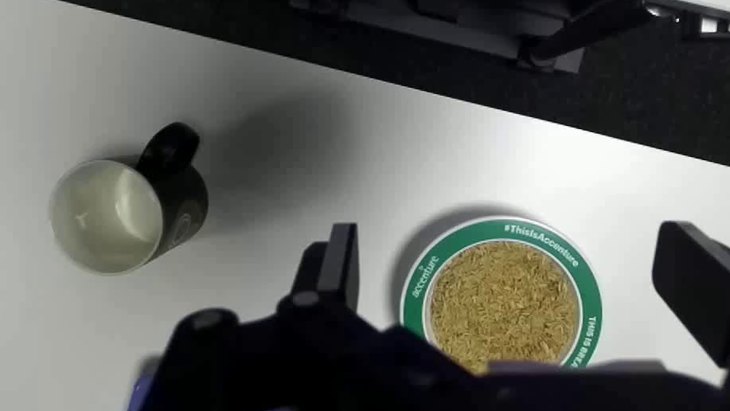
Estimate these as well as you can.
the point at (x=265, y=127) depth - 19.2 in
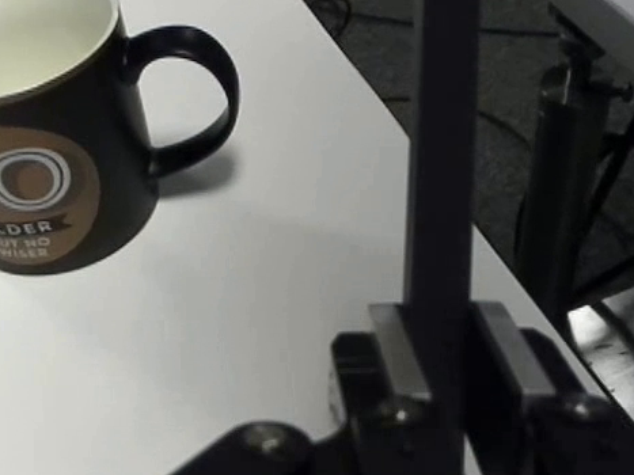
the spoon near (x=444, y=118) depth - 6.6 in
